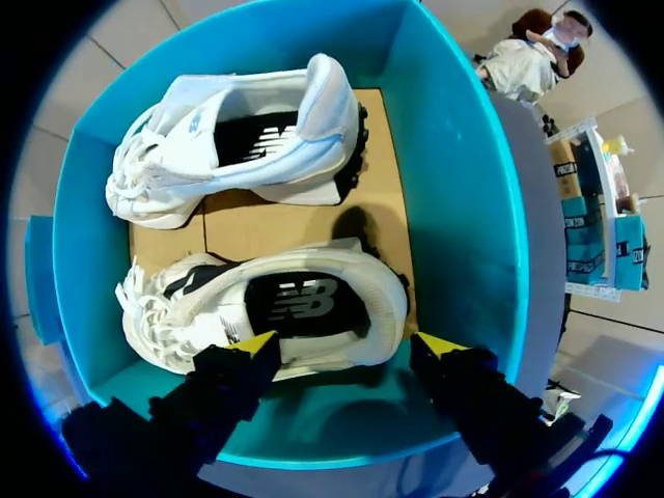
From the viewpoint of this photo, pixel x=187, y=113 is 10.6 cm away.
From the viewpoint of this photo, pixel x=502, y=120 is 22.1 cm away.
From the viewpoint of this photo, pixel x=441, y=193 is 13.5 cm away.
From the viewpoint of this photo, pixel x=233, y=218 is 19.6 cm away.
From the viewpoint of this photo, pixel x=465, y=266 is 12.0 cm away.
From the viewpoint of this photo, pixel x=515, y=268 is 7.8 cm away.
